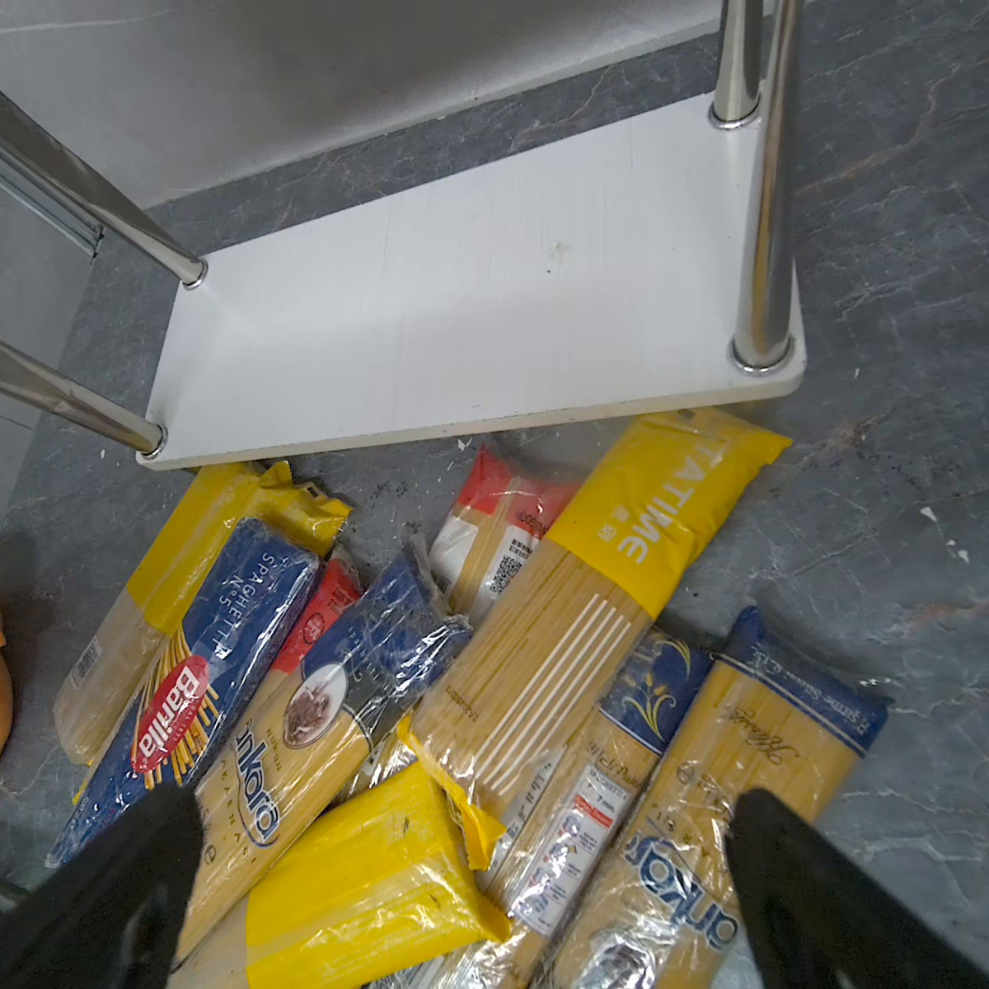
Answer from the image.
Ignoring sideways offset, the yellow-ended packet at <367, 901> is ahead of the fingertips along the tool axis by 117 mm.
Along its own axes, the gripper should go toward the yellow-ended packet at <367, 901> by 50 mm to the left and 237 mm down.
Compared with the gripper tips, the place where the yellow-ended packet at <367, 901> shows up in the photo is lower.
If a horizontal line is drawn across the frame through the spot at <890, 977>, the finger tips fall above it.
